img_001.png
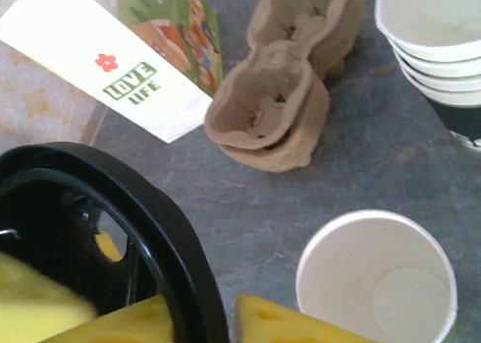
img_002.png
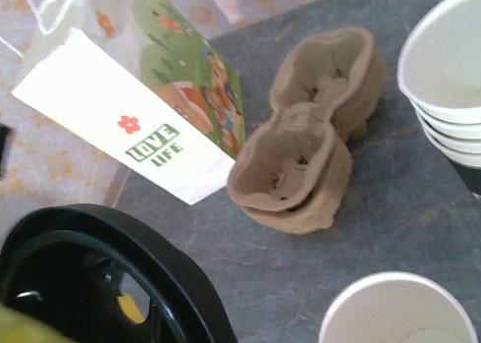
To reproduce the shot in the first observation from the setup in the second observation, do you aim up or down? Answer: down
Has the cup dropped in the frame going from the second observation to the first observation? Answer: no
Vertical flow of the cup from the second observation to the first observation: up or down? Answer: up
